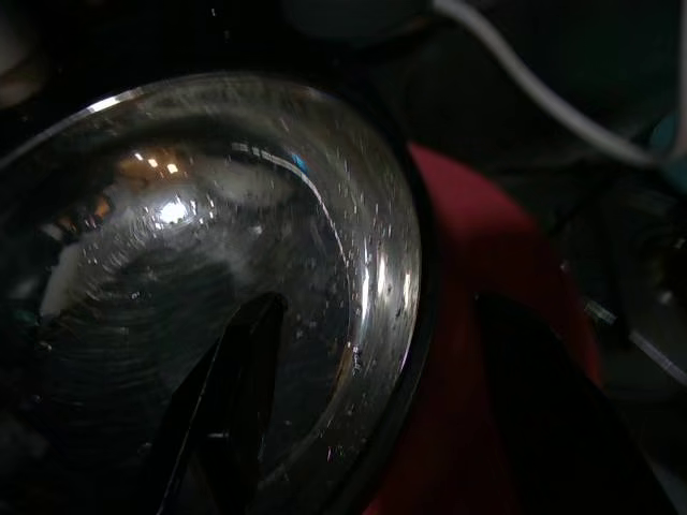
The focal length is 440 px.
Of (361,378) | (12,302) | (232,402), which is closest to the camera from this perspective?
(232,402)

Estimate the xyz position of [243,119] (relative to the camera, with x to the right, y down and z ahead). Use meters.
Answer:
(-0.041, -0.054, 0.172)

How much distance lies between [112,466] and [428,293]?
0.114m

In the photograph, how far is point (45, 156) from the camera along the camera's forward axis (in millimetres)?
174

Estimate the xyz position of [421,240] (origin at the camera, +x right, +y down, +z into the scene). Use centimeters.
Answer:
(2.2, -0.4, 12.7)

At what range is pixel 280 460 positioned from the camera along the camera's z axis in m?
0.121

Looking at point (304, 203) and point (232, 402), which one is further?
point (304, 203)

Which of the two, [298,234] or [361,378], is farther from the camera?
[298,234]

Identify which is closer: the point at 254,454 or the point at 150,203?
the point at 254,454

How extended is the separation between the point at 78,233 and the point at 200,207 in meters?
0.050

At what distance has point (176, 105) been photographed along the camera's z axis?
0.574ft

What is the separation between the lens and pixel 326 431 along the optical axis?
0.397 feet

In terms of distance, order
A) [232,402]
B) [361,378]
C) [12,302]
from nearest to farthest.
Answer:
[232,402] < [361,378] < [12,302]

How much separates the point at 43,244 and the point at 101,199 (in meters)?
0.028

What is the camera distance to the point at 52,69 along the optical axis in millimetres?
314

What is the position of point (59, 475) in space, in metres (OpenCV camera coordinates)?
(-0.092, 0.070, 0.137)

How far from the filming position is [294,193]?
169mm

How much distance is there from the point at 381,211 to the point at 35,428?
0.451 feet

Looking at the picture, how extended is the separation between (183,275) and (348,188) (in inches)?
2.89

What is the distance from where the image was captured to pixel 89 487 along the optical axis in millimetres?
135

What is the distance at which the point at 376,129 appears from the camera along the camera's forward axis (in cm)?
14.3

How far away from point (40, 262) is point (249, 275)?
84 millimetres

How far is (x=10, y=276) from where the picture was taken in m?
0.166
